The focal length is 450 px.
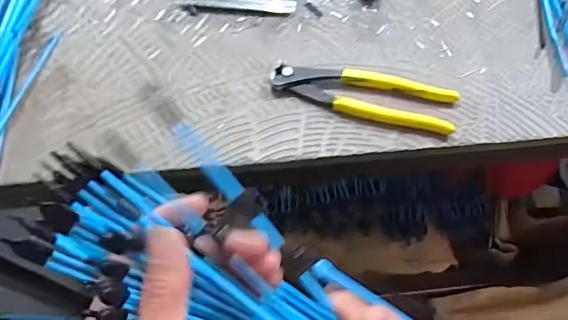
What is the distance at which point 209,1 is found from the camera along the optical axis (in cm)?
47.3

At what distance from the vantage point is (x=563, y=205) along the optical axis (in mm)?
927

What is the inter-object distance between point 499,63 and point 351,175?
0.36 meters

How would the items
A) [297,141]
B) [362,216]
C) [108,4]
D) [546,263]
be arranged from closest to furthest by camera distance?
[297,141] → [108,4] → [362,216] → [546,263]

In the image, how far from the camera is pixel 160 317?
0.21 meters

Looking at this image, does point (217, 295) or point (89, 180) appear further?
point (217, 295)

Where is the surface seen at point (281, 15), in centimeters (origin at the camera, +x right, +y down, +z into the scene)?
(-0.2, -14.8, 46.1)

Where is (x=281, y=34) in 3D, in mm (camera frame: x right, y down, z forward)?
(-1, -125, 449)

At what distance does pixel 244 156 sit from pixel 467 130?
193 millimetres

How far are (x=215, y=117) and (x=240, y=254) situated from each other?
0.19 m

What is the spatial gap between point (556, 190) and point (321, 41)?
0.75 m

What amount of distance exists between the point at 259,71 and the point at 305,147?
0.306 ft

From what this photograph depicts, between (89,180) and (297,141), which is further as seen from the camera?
(297,141)

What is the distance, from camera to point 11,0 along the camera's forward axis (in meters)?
0.47

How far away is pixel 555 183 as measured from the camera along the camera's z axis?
0.93m

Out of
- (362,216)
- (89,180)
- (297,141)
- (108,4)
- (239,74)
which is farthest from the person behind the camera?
(362,216)

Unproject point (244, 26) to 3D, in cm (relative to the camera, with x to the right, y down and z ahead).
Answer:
(-3.8, -13.4, 45.8)

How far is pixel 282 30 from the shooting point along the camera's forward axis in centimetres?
45.2

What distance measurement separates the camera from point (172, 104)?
16.38 inches

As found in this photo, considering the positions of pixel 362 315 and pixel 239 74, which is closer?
pixel 362 315

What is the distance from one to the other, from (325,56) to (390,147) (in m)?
0.12

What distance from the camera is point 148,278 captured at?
0.22 m

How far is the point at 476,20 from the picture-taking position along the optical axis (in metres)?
0.44
